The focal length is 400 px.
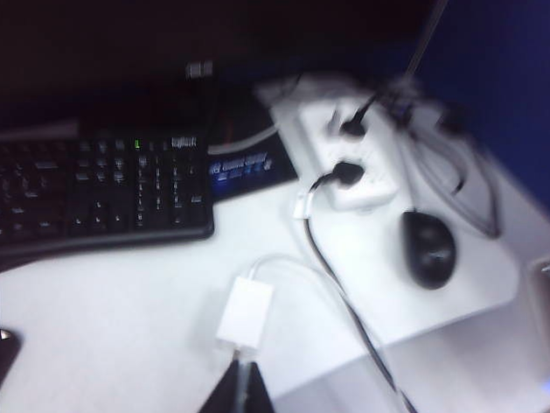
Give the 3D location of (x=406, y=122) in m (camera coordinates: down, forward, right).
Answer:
(-0.162, 0.758, 0.251)

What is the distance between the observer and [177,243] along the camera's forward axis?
18.29 inches

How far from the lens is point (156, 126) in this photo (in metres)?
0.526

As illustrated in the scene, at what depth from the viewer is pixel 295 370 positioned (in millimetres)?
397

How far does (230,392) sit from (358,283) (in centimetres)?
40.1

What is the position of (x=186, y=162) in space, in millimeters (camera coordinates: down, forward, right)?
(-54, 484, -107)

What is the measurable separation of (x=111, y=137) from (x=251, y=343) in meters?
0.299

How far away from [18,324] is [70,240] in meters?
0.090

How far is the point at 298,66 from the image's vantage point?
0.686 meters

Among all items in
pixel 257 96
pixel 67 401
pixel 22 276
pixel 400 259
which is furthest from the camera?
pixel 257 96

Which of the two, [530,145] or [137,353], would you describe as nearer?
[137,353]

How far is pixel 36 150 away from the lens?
466 mm

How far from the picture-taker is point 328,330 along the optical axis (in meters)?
0.426

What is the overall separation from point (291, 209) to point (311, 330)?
0.161m

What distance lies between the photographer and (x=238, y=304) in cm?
39.7

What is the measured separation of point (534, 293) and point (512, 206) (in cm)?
53.1

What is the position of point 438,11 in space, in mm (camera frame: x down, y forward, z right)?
(-361, 736, 303)

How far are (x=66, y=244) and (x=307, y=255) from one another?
263mm

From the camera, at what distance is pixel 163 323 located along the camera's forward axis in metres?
0.406

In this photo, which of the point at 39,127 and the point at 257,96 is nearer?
the point at 39,127

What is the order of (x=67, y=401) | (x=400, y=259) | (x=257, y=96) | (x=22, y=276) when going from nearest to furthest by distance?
(x=67, y=401) → (x=22, y=276) → (x=400, y=259) → (x=257, y=96)

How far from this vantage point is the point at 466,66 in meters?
0.724

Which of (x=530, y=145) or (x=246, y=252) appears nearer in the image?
(x=246, y=252)
